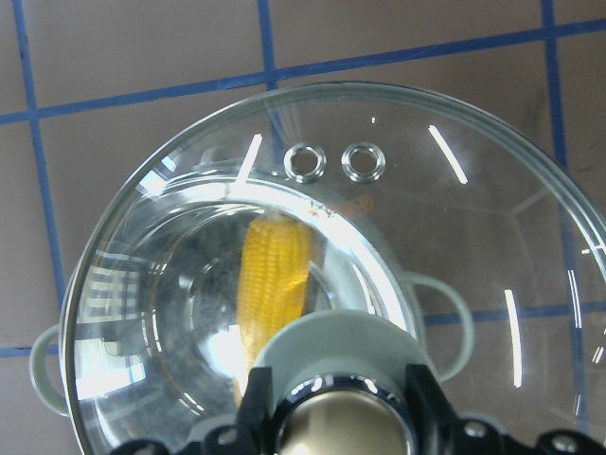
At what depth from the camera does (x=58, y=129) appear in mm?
430

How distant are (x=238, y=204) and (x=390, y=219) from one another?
0.190 meters

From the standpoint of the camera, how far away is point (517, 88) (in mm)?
377

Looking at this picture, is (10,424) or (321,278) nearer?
(321,278)

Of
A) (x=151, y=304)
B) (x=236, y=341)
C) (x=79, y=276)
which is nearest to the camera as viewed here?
(x=79, y=276)

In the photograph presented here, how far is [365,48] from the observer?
15.35 inches

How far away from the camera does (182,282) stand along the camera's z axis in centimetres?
25.3

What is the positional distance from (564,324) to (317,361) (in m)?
0.307

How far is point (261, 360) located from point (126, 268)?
10.3 cm

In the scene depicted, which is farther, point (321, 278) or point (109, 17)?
point (109, 17)

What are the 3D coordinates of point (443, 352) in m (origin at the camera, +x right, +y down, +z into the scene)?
(0.126, 0.119, 0.408)

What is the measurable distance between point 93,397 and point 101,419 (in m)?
0.011

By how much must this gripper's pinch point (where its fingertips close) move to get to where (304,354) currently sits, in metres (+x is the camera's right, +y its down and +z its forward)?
(-0.012, -0.014, -0.006)

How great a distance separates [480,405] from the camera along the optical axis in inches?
14.65

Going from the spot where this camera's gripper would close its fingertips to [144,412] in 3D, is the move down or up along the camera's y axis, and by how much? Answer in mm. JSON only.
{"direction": "down", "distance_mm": 37}

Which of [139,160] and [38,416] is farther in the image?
[38,416]

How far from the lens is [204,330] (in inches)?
10.33

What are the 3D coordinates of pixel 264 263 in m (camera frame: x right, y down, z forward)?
(-0.027, 0.024, 0.269)

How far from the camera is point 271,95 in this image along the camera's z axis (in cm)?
20.4

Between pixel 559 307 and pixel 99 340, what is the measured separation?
1.150 feet

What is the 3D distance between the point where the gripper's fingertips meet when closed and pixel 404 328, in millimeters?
94

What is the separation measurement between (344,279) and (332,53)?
22.8 centimetres

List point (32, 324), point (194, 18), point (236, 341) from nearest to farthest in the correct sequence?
point (236, 341)
point (194, 18)
point (32, 324)

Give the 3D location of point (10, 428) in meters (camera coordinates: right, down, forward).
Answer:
(-0.316, 0.217, 0.459)

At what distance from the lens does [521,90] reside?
14.83 inches

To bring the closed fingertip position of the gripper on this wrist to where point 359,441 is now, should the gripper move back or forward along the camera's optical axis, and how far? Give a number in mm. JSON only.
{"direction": "back", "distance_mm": 33}

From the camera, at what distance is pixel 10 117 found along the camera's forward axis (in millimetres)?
435
